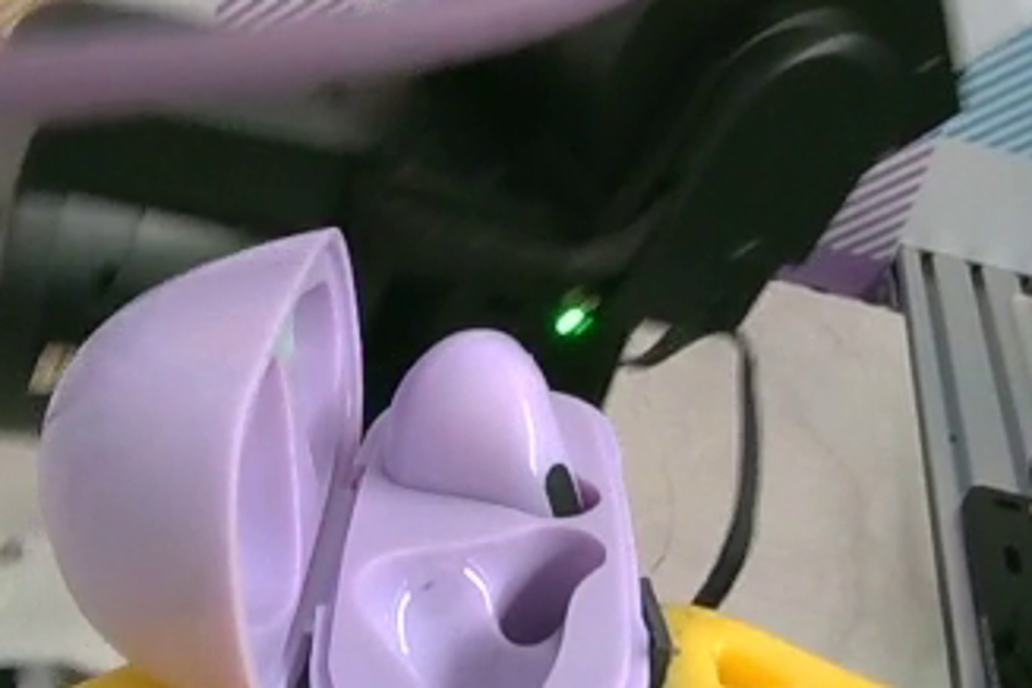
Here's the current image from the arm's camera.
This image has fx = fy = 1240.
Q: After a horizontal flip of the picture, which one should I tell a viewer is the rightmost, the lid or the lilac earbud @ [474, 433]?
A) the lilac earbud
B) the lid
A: B
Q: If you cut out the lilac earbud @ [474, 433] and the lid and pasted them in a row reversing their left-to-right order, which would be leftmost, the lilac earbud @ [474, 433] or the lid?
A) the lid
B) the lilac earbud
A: B
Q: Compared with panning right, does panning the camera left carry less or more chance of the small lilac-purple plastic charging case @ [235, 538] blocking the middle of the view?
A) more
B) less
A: A
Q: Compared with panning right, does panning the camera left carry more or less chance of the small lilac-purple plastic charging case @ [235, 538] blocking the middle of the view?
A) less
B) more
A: B
